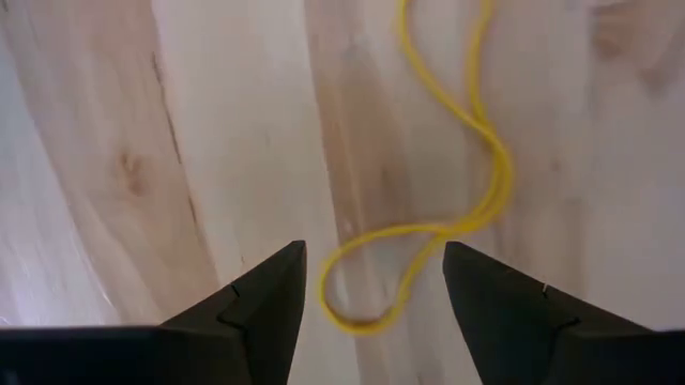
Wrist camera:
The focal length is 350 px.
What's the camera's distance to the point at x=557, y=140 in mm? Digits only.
132
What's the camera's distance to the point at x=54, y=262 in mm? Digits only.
125
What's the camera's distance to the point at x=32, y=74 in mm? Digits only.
112
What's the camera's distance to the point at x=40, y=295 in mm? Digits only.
126
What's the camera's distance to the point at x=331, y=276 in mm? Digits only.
135
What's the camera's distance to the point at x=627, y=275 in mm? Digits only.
149
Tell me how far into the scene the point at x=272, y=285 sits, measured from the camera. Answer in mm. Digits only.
74
